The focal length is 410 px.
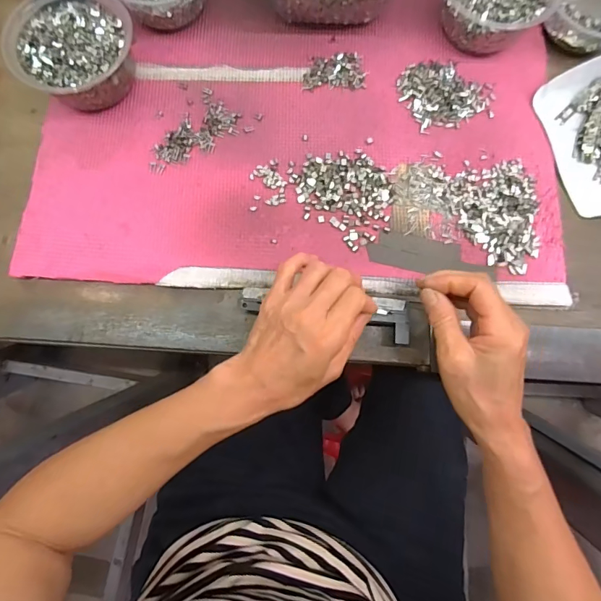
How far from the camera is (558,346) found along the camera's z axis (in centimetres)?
37.8

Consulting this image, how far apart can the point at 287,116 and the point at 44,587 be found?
43.1 centimetres

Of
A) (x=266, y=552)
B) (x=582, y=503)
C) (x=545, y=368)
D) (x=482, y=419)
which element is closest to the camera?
(x=482, y=419)

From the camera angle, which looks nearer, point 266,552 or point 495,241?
point 495,241

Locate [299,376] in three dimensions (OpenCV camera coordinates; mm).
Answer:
(0, 55, 308)

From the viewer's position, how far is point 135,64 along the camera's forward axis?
1.361ft

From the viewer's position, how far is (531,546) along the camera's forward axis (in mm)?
310

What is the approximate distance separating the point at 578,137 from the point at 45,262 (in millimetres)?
540

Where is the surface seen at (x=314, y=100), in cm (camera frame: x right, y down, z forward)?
(1.4, -21.0, 41.4)

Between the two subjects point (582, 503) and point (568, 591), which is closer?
point (568, 591)

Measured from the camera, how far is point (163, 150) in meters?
0.405

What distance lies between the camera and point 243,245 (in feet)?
1.296

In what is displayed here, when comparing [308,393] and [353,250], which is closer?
[308,393]

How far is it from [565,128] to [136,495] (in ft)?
1.695

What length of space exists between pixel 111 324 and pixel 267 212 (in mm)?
184

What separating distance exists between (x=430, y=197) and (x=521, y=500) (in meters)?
0.263

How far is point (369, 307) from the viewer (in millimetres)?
330

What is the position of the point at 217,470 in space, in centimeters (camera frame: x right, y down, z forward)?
(-10.3, 20.9, 52.9)

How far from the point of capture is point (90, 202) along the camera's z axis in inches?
15.71

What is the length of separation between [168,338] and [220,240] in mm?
105

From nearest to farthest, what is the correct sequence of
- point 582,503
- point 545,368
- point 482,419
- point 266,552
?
1. point 482,419
2. point 545,368
3. point 266,552
4. point 582,503

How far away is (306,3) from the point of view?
0.389m

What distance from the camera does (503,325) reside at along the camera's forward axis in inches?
11.41
